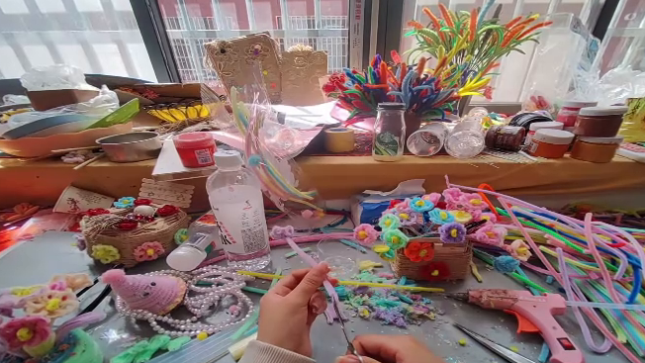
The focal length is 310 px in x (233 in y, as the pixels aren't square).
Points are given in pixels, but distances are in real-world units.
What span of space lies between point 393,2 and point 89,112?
876 millimetres

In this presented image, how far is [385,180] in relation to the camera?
0.544 m

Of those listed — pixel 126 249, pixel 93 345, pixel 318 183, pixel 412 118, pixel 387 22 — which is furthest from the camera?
pixel 387 22

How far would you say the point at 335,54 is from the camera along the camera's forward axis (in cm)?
108.9

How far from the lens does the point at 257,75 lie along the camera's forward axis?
43.00 inches

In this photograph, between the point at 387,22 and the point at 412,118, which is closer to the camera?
the point at 412,118

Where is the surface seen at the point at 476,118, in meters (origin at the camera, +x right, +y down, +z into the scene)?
(0.382, -0.205, 0.771)

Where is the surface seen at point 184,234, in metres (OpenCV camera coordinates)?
(-0.208, 0.109, 0.482)

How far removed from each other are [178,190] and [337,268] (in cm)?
31.6

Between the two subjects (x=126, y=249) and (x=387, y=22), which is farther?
(x=387, y=22)

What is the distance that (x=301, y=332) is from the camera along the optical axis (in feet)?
0.806

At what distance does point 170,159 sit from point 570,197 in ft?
2.509

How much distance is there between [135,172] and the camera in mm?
592

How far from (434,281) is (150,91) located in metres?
0.961

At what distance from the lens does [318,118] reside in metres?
0.859

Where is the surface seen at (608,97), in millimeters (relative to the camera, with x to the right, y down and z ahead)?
(880, -339, 935)

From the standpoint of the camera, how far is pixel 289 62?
3.538 feet

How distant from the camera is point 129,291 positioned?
331 mm

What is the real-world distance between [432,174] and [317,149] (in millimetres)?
222

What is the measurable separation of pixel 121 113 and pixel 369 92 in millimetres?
493

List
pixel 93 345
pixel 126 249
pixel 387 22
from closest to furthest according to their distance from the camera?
1. pixel 93 345
2. pixel 126 249
3. pixel 387 22

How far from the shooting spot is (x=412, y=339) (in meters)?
0.237

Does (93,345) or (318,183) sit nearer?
(93,345)
